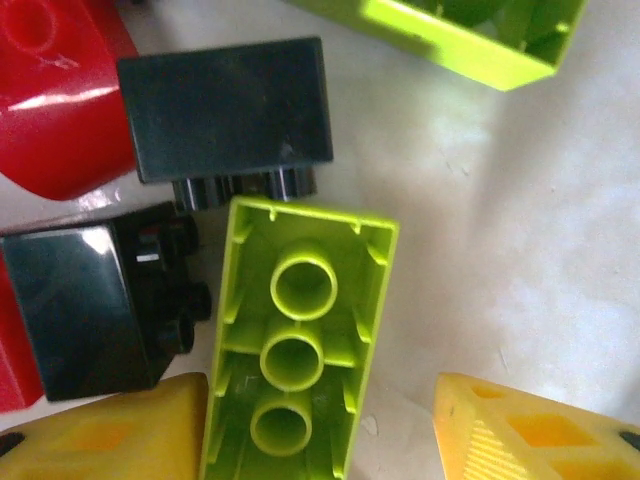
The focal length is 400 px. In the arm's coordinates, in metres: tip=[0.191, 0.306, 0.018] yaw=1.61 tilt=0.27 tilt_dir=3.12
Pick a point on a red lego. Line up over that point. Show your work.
Red lego: at (65, 140)
Going straight down, the gripper lands at: (322, 392)
Error right in the image ≈ -0.050 m
Error up in the image ≈ 0.058 m
Image right, in the arm's axes = (cos(yaw), sin(yaw)) = (cos(1.61), sin(1.61)) = (-0.039, 0.999)
Image up, in the arm's axes = (-sin(yaw), cos(yaw)) = (-0.999, -0.039)
Move = error right * image right + error up * image up = -0.050 * (-0.039, 0.999) + 0.058 * (-0.999, -0.039) = (-0.056, -0.052) m
Target = tip + move = (0.191, 0.306) + (-0.056, -0.052) = (0.135, 0.254) m
Length of the move = sqrt((-0.056)^2 + (-0.052)^2) = 0.076 m
Lined up to begin with (within 0.02 m)? 0.076 >= 0.02, so no
